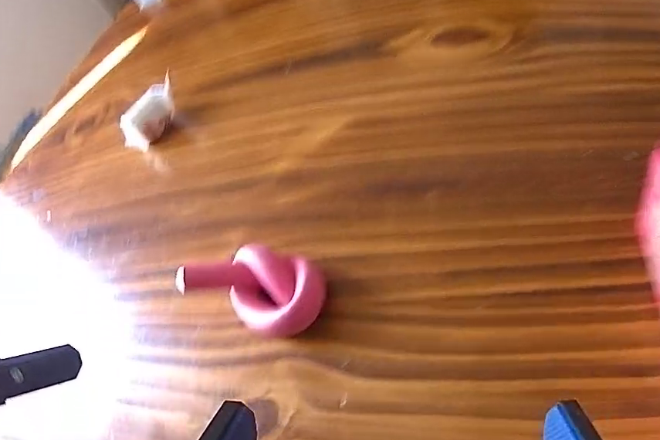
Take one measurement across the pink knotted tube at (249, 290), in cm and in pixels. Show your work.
True size ≈ 4.1 cm
Edge pixels: (240, 318), (264, 246)
Apparent size = √((264 - 240)² + (318 - 246)²) = 76 px
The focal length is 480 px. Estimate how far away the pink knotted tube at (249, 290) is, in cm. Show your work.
Distance from the camera = focal length · true size / apparent size = 480 · 4.1 / 76 = 25.9 cm
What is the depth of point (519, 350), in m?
0.212
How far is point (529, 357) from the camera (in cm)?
20.9
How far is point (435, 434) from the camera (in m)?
0.203
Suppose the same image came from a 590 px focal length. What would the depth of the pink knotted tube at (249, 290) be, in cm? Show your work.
Distance from the camera = focal length · true size / apparent size = 590 · 4.1 / 76 = 31.8 cm
